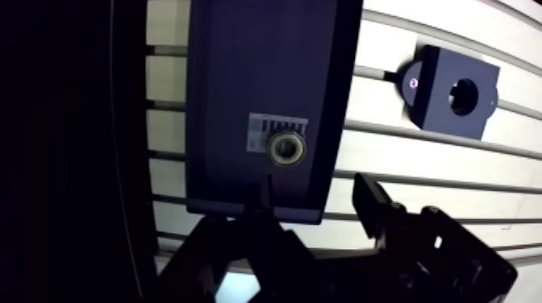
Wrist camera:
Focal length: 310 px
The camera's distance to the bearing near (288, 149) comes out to 273 mm.
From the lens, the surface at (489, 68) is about 216 mm away.
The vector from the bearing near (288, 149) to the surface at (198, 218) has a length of 124 mm.
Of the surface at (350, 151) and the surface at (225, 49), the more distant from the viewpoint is the surface at (350, 151).
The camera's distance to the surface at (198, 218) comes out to 318 mm.
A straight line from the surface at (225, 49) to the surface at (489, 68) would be 237 mm long.
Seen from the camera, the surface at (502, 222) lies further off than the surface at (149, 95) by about 58 mm.
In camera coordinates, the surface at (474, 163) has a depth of 282 mm.
